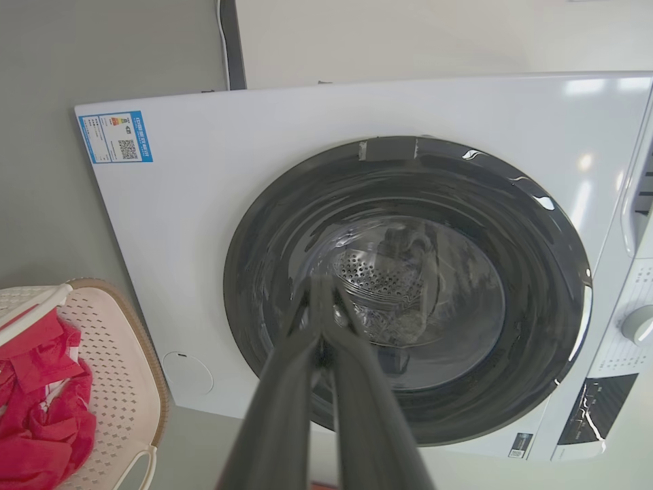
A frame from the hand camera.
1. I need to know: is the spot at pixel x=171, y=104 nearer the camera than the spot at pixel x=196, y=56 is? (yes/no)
yes
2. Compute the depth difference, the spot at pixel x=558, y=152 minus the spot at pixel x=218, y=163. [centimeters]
I'd say -8 cm.
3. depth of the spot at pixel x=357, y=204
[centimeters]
Its depth is about 40 cm.
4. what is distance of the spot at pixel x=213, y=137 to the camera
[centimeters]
About 41 cm from the camera.
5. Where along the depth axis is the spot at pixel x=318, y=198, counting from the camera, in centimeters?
Estimated at 40 cm.
